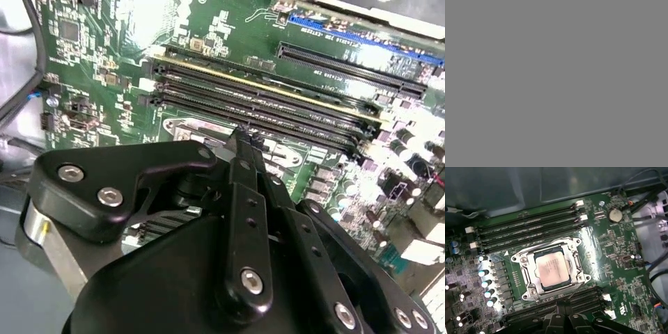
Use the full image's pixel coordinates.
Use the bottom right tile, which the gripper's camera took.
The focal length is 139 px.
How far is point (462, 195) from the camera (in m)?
0.129
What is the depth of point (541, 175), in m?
0.126
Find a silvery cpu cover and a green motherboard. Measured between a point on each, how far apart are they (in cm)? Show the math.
Silvery cpu cover: at (572, 259), depth ≈ 19.7 cm
Green motherboard: at (612, 268), depth ≈ 21.0 cm
Difference in the image plane ≈ 6.4 cm
Depth difference = 21.0 − 19.7 = 1.3 cm
Straight-line distance = √(difference in the image plane² + depth difference²) = √(6.4² + 1.3²) = 6.5 cm
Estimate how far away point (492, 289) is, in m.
0.189
